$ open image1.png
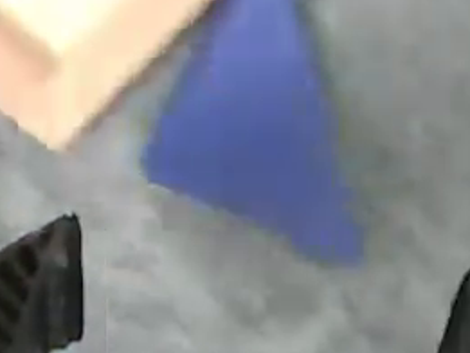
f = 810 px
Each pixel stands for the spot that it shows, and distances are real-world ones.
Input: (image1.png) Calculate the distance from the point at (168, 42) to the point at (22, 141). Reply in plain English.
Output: 33 millimeters
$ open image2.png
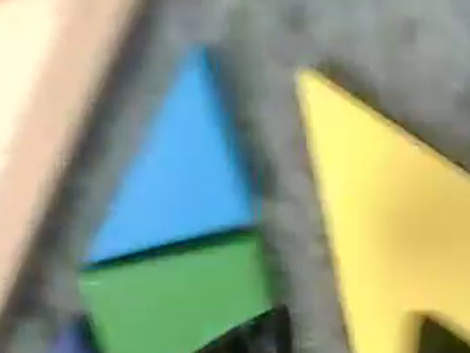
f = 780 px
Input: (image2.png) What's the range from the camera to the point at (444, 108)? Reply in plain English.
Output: About 151 millimeters.
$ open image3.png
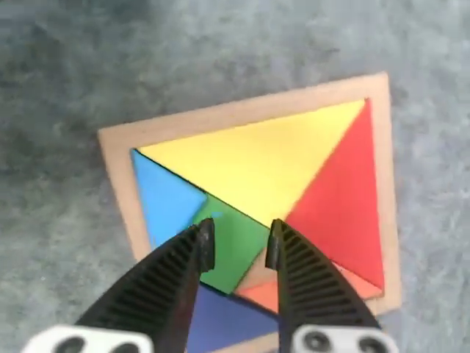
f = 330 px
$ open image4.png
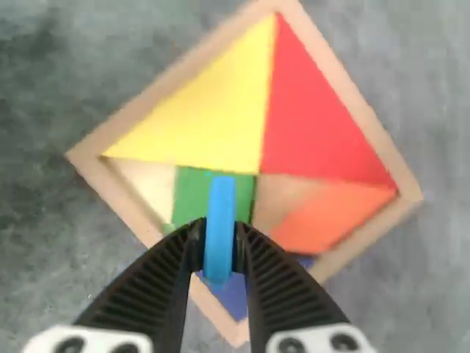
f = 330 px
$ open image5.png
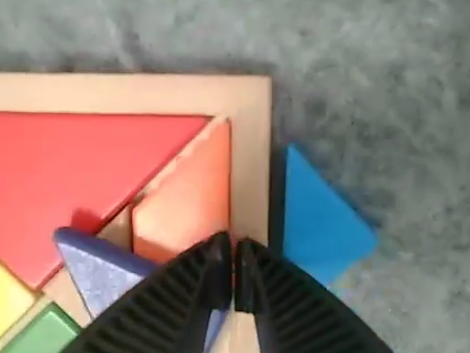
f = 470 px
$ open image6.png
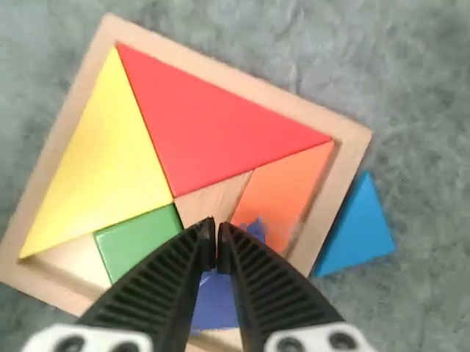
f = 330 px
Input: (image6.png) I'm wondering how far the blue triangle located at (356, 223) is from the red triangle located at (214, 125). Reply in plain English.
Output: Best guess: 71 millimeters.
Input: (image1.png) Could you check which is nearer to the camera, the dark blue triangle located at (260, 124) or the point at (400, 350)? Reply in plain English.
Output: The nearer one is the dark blue triangle located at (260, 124).
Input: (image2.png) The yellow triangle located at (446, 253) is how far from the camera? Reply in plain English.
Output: It's roughly 150 millimeters from the lens.
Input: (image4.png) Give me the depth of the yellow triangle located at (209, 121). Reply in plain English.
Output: Somewhere near 146 millimeters.
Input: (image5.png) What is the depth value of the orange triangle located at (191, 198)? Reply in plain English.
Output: It's 122 millimeters away.
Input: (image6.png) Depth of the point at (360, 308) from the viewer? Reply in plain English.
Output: The depth is 145 millimeters.
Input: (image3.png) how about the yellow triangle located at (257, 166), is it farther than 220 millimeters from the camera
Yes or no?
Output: no
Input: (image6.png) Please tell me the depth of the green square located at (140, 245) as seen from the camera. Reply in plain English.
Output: The green square located at (140, 245) sits about 135 millimeters away.
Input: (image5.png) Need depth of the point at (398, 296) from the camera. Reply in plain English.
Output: That's 128 millimeters.
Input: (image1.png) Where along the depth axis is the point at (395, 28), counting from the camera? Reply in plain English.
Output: The camera is 150 millimeters from the point at (395, 28).
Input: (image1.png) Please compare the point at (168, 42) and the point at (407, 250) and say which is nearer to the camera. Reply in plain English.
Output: The closer one is the point at (168, 42).
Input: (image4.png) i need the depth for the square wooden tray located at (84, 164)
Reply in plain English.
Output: 143 millimeters, roughly.
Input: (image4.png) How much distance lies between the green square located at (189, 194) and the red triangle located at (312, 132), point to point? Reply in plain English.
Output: 62 millimeters
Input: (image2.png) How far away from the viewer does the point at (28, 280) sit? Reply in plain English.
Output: Roughly 169 millimeters from the viewpoint.
